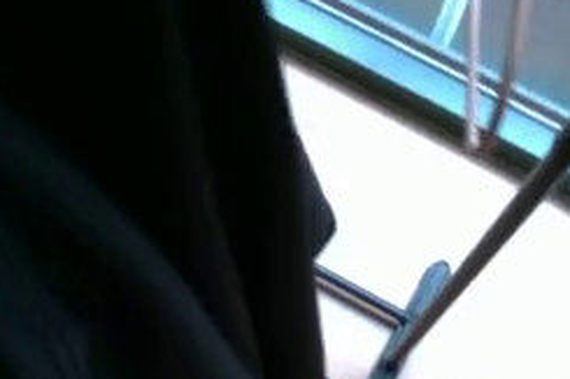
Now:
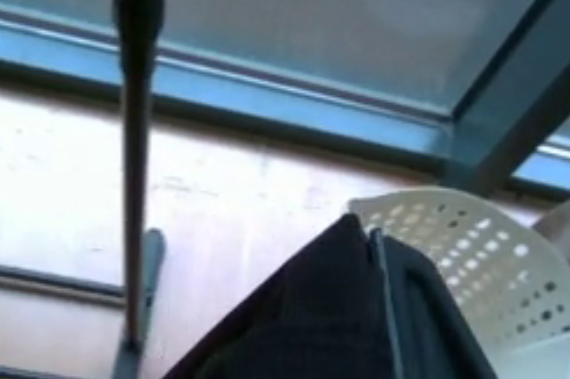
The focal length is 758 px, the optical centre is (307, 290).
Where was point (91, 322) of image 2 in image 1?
[361, 333]
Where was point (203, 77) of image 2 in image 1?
[538, 127]
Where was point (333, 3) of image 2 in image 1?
out of view
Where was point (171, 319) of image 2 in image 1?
[432, 353]
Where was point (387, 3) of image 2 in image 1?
out of view
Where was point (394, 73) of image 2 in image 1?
out of view
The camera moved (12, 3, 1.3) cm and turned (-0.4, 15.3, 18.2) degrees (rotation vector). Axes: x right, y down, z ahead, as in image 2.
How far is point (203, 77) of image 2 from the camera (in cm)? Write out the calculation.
Same point in image 1: (538, 127)
Lens distortion: small
Without the rotation = (538, 127) rotated by (0.4, -15.3, -18.2) degrees = (272, 97)
Shift in x = 272 - 203 = 69 px
Pixels from centre = 272 - 307 = -35 px
Depth = (focal length * move right - pixels from centre * move ahead) / shift = (758 * 12 - (-35) * 1.3) / 69 = (9096 - (-45.5)) / 69 = 9141.5 / 69 = 132.5 cm
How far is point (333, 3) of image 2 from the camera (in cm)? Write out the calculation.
Same point in image 1: out of view, so can't triangulate
Depth ~ 117.7 cm
